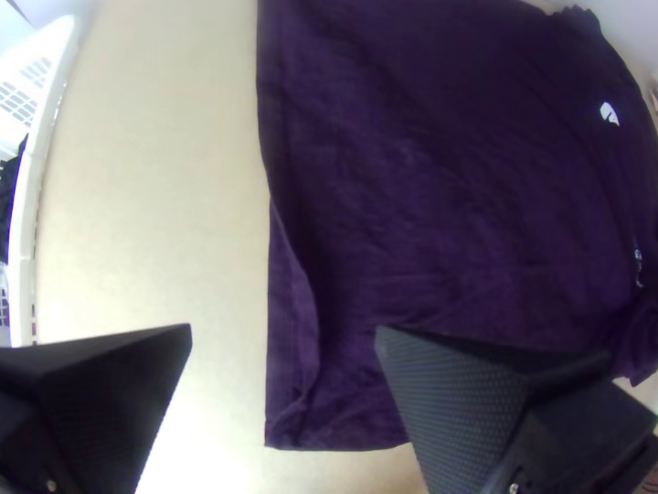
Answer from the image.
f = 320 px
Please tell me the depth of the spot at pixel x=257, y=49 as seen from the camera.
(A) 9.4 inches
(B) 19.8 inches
(A) 9.4 inches
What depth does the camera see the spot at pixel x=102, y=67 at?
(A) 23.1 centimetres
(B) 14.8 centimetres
(A) 23.1 centimetres
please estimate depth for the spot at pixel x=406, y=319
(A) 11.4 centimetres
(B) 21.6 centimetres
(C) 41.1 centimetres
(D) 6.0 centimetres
(B) 21.6 centimetres
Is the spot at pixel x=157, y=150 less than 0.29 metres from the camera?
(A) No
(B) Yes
(B) Yes
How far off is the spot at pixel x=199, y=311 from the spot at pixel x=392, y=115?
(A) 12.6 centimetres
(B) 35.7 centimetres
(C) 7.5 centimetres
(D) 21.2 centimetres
(D) 21.2 centimetres
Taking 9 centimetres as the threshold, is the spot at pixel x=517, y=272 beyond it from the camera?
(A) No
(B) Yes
(B) Yes
